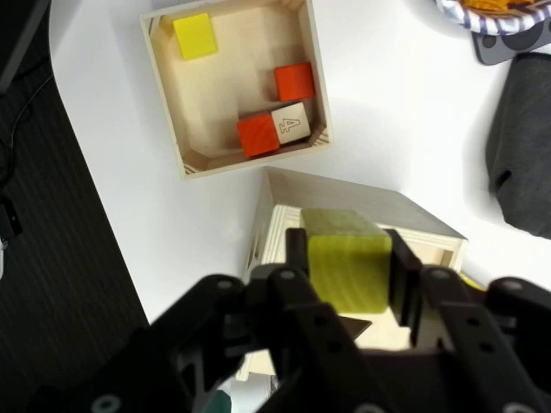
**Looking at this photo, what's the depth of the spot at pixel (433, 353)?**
Its depth is about 0.097 m.

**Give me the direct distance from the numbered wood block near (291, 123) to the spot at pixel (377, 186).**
I get 0.118 m.

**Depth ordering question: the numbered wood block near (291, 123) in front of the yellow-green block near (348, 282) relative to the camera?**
no

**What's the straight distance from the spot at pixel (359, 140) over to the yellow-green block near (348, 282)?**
I get 0.287 m.

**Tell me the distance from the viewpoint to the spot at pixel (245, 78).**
Roughly 0.388 m.

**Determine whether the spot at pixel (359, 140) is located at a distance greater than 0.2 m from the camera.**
yes

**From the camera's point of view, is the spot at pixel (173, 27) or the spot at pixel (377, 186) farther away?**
It would be the spot at pixel (377, 186).

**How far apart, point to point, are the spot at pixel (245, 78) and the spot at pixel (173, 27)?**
That's roughly 0.075 m.

